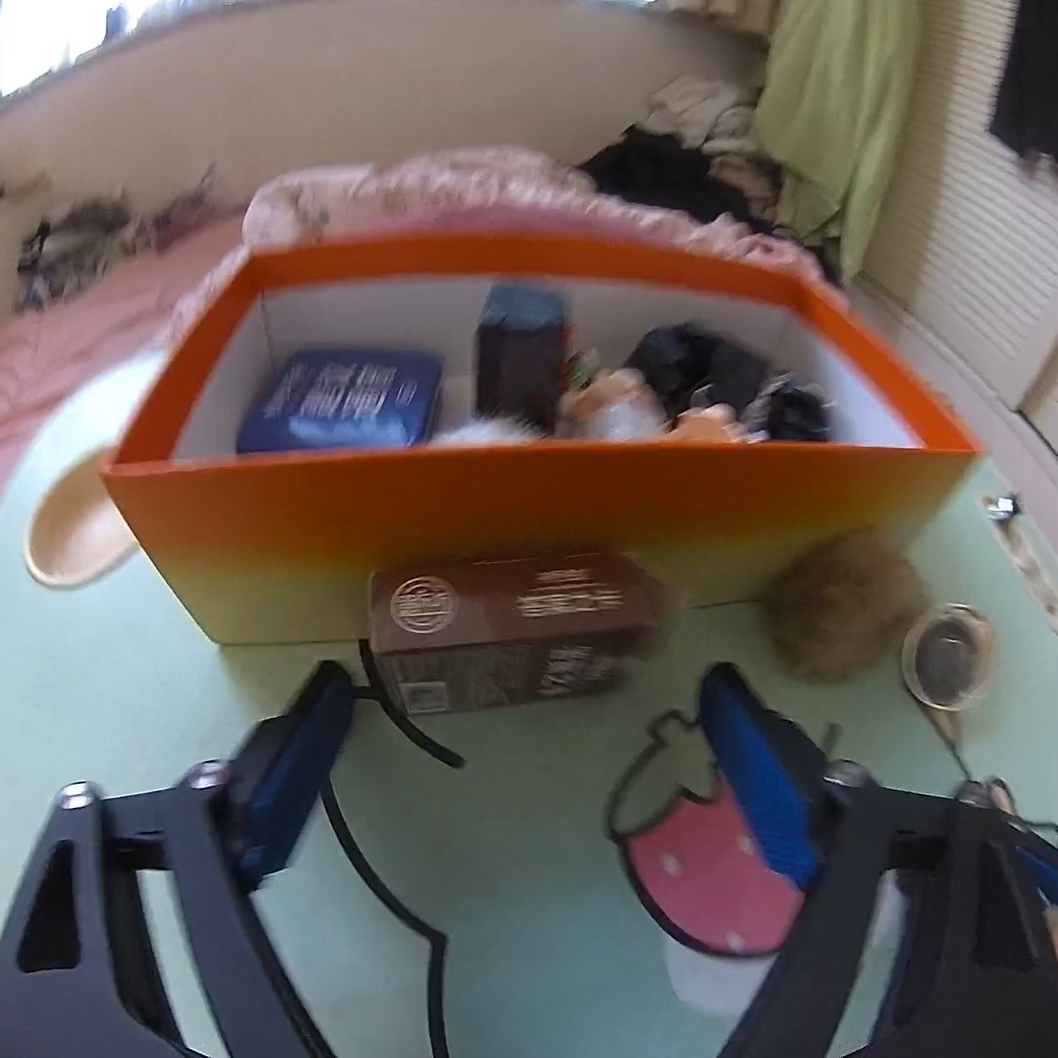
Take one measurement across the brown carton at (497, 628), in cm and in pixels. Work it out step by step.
Physical span ≈ 6.5 cm
Endpoints: (369, 645), (670, 606)
Span in pixels = √((670 − 369)² + (645 − 606)²) = 304 px
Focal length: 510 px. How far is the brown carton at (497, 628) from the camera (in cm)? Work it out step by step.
Depth = focal length × physical span / span in pixels = 510 × 6.5 / 304 = 10.9 cm
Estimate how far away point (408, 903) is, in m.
0.102
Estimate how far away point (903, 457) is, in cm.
10.7
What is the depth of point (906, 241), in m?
0.637
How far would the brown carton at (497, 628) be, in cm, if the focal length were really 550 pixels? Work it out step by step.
Depth = focal length × physical span / span in pixels = 550 × 6.5 / 304 = 11.8 cm
